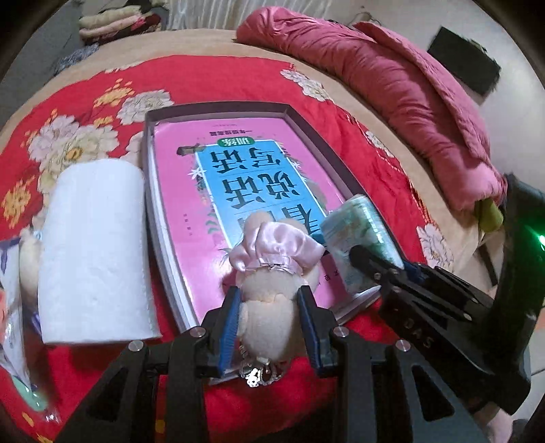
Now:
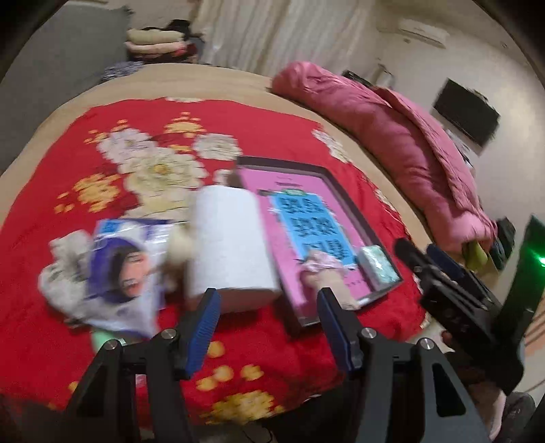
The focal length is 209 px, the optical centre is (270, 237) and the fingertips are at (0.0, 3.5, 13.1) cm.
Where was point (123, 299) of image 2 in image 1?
out of view
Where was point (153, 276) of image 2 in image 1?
[16, 315]
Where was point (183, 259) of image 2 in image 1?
[33, 288]
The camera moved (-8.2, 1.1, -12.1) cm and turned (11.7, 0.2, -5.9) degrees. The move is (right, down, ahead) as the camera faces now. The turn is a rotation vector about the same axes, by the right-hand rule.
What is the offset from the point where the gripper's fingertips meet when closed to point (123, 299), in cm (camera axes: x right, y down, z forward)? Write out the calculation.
Same point in image 1: out of view, so can't triangulate
Estimated depth ~ 12.8 cm
Right of the camera ~ -11.4 cm
Down from the camera ~ 4.8 cm
Offset = (right, down, depth) - fingertips = (-11.4, 4.8, 12.8) - (0.0, 3.5, 13.1) = (-11.4, 1.3, -0.3) cm
Would the fingertips close on that exact spot? no
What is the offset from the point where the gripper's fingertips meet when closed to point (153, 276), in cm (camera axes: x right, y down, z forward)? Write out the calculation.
Same point in image 1: (16, 315)
Lens distortion: too large to triangulate
Estimated depth ~ 15.4 cm
Right of the camera ~ -9.8 cm
Down from the camera ~ 3.3 cm
Offset = (right, down, depth) - fingertips = (-9.8, 3.3, 15.4) - (0.0, 3.5, 13.1) = (-9.8, -0.2, 2.3) cm
Would the fingertips close on that exact spot? no
